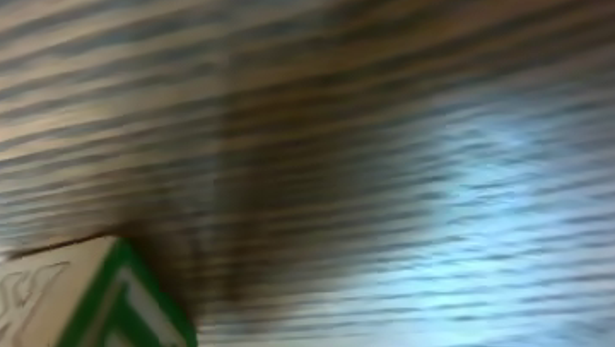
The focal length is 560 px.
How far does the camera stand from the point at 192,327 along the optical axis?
10.0 cm

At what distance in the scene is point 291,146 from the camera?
0.247 ft

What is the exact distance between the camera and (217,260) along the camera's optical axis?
90 millimetres

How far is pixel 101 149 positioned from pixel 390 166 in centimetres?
4.1

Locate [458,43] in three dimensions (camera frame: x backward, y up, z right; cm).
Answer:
(-6.5, 1.4, 1.6)

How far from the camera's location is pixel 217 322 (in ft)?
0.326

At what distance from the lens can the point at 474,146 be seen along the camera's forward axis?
72 millimetres

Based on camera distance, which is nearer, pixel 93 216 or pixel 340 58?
pixel 340 58

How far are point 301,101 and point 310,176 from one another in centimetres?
1.1

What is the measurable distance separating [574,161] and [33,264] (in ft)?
0.279

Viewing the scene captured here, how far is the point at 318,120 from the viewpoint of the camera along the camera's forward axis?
0.238 ft

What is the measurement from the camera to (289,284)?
9.1 cm

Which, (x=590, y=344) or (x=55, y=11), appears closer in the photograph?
(x=55, y=11)

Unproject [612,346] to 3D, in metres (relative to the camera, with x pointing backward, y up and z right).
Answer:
(-0.089, -0.026, 0.045)

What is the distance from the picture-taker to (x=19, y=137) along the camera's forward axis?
80mm

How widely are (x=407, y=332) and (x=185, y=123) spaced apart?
0.165ft

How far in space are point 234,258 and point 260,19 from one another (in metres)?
0.040

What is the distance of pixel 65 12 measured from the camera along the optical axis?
68mm

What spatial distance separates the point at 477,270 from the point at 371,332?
0.071 feet

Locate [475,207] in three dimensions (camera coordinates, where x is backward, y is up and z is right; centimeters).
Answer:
(-7.8, -0.5, 2.2)
